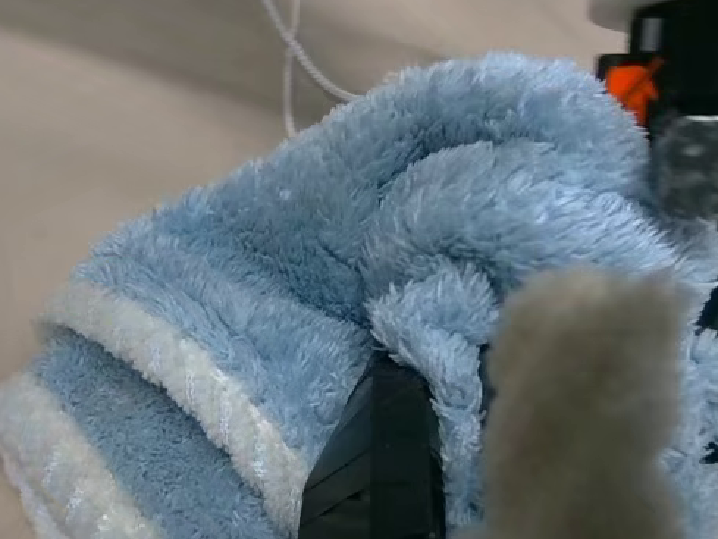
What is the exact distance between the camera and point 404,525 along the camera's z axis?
0.06 metres

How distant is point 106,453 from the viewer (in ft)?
0.30

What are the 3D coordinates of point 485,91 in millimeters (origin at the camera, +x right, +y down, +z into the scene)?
(19, -27, 90)

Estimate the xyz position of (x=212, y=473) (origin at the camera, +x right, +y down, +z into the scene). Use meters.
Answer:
(-0.022, 0.031, 0.088)

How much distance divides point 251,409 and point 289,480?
1.2 centimetres

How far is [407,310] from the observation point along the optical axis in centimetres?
8.4

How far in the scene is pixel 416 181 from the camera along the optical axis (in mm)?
92

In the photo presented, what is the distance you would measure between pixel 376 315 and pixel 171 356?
0.03 m

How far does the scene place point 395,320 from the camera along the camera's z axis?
0.276 feet

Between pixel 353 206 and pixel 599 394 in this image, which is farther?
pixel 353 206

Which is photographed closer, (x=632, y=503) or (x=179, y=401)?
(x=632, y=503)

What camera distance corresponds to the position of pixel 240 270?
0.10m

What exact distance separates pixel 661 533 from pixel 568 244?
39mm

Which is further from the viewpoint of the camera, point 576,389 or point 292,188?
point 292,188

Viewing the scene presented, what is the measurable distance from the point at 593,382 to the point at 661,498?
0.050ft

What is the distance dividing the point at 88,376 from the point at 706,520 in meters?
0.10

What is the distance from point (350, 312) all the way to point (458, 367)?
0.02 metres

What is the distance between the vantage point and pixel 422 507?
62 millimetres

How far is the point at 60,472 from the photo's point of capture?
90 millimetres

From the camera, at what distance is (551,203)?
8.3 cm

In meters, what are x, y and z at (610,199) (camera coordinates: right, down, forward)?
(0.038, -0.011, 0.086)
